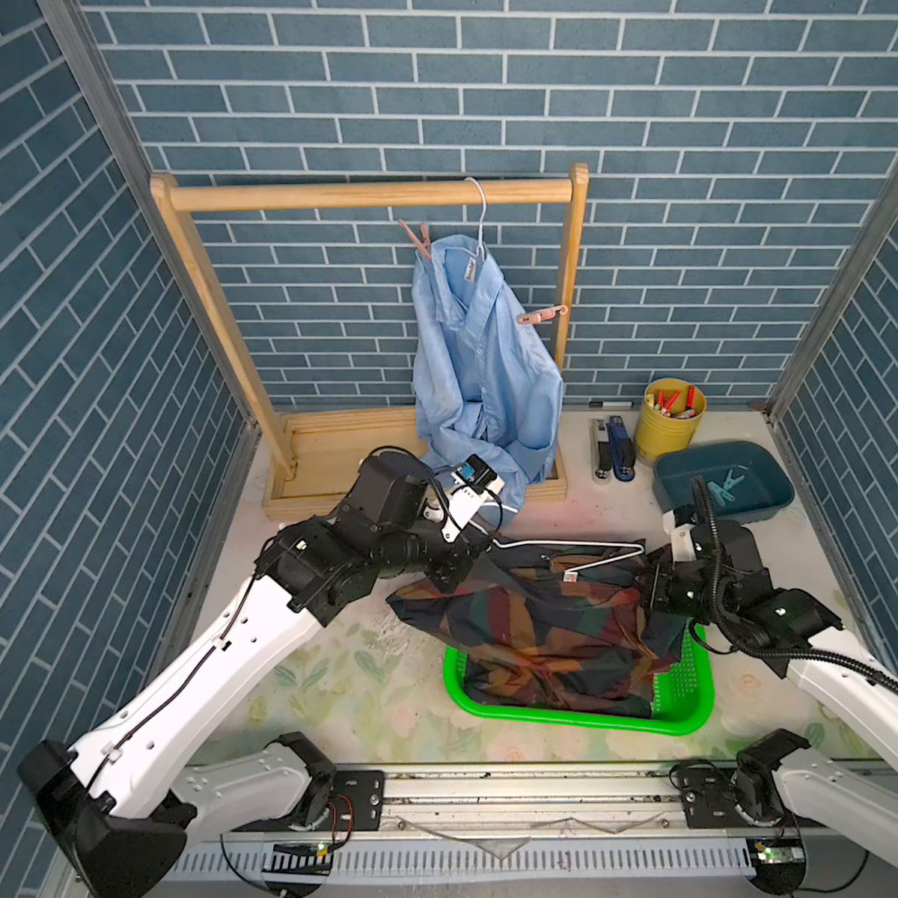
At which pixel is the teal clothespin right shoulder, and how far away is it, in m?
(722, 494), 1.077 m
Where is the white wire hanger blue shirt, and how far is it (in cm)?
(482, 252), 77.8 cm
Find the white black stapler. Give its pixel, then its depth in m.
(605, 458), 1.075 m
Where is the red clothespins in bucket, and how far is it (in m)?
(659, 399), 1.070 m
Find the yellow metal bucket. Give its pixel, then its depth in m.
(670, 410), 1.092 m
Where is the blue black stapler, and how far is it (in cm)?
(622, 447), 110.9 cm
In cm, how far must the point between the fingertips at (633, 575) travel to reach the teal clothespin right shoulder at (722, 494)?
36.7
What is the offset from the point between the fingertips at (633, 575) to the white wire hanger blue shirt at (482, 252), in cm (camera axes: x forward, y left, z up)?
-4.1, 22.4, 46.4
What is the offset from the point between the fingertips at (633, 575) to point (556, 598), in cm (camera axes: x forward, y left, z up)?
-5.4, 12.1, -2.1
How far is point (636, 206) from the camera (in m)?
0.919
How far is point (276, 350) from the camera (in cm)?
115.9
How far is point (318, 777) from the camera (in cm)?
64.3
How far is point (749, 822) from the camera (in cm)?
73.2
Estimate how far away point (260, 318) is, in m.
1.094
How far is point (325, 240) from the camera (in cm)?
97.1
